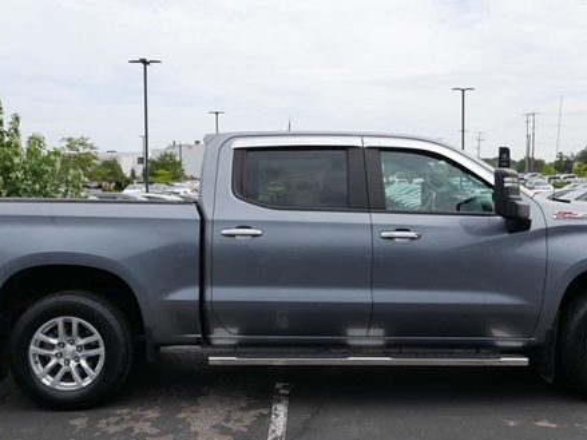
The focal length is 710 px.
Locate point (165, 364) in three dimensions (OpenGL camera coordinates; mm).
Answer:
(-1134, -1277, -6317)

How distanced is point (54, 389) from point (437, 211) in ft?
9.64

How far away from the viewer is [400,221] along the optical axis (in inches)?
194

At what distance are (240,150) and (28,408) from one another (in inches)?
94.3

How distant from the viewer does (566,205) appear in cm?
513

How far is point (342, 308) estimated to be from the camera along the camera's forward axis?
192 inches

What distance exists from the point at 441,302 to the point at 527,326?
64 centimetres

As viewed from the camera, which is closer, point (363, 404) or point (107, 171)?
point (363, 404)

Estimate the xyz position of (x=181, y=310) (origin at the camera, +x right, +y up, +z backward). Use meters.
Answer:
(-0.77, -0.62, -4.91)

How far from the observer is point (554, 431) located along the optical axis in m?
4.55

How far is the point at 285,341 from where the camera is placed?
5.00 metres

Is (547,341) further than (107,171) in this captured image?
No

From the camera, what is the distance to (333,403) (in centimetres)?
517

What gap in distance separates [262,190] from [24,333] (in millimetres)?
1896

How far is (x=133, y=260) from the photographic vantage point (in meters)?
4.88

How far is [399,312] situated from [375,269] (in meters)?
0.34

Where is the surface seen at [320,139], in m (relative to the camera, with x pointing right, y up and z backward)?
(0.20, 0.58, -5.18)

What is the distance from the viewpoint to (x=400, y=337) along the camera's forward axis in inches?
196

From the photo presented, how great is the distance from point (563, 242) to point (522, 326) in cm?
66

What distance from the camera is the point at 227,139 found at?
5.22 meters
